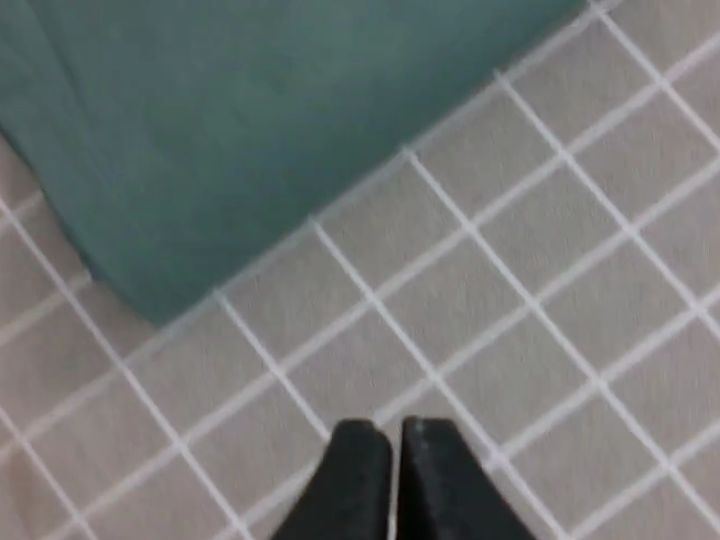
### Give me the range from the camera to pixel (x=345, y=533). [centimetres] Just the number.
8.8

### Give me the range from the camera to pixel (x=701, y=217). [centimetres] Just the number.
38.1

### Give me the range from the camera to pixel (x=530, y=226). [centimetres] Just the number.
38.6

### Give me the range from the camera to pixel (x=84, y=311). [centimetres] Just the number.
40.0

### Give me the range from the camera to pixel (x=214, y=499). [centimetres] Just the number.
38.9

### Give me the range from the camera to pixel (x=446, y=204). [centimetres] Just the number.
38.9

